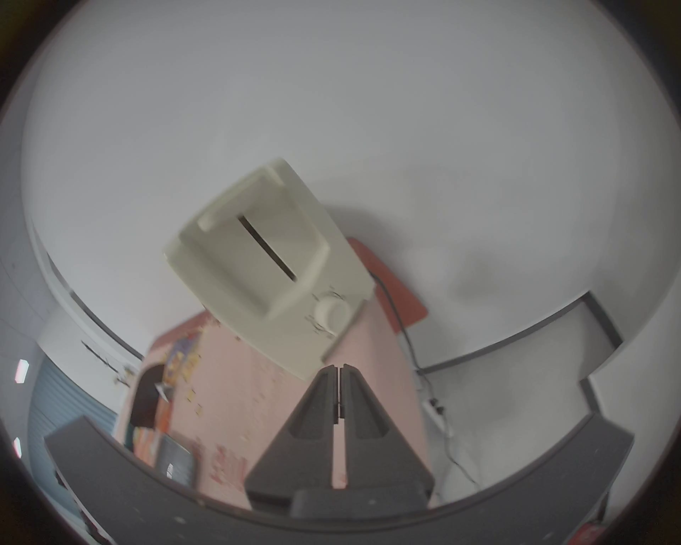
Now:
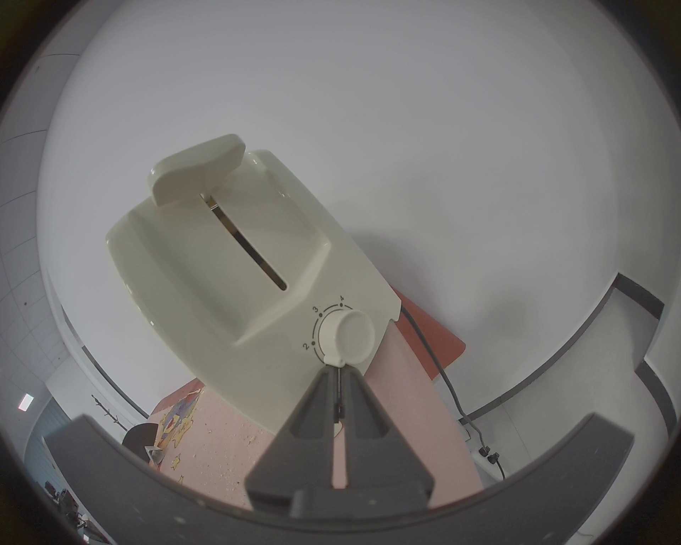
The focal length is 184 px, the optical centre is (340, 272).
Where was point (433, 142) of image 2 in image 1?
[439, 139]
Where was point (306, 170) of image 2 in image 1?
[315, 144]
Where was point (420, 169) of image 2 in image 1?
[420, 161]
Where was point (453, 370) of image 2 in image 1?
[413, 329]
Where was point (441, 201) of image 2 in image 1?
[432, 193]
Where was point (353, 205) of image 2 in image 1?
[353, 182]
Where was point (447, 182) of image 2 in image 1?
[441, 177]
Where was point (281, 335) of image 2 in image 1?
[300, 304]
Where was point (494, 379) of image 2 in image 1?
[449, 343]
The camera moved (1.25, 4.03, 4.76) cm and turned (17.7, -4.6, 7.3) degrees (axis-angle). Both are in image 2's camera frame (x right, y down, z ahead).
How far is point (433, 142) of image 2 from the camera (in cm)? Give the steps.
Same point in image 1: (439, 139)
Lens distortion: too large to triangulate
Depth by eye ≈ 20.6 cm
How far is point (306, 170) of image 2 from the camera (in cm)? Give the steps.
Same point in image 1: (315, 144)
Lens distortion: too large to triangulate
Depth by eye ≈ 23.2 cm
